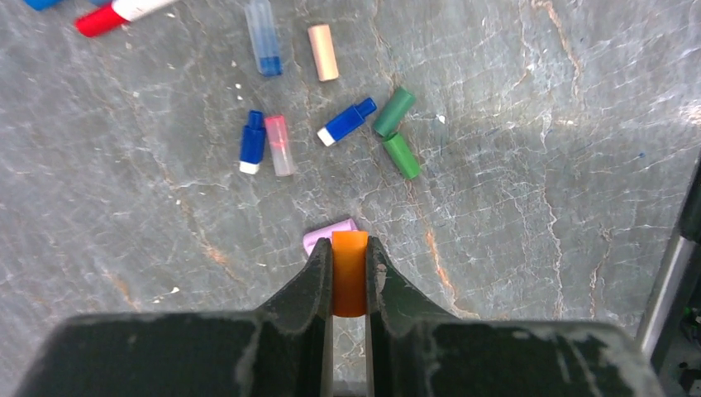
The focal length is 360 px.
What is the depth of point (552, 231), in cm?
25.0
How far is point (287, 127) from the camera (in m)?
0.237
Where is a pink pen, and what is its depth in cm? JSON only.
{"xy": [276, 127], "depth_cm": 22.9}
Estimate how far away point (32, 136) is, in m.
0.256
